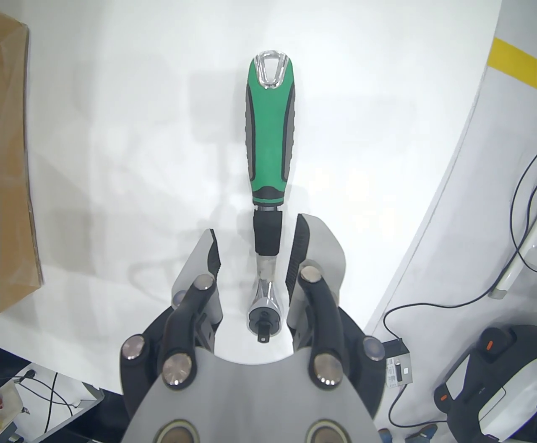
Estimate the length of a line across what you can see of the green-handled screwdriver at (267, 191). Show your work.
True span ≈ 19.6 cm
Edge pixels: (264, 342), (271, 50)
Span in pixels = √((271 − 264)² + (342 − 50)²) = 292 px
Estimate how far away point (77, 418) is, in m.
0.492
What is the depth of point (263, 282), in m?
0.157
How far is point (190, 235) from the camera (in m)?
0.168
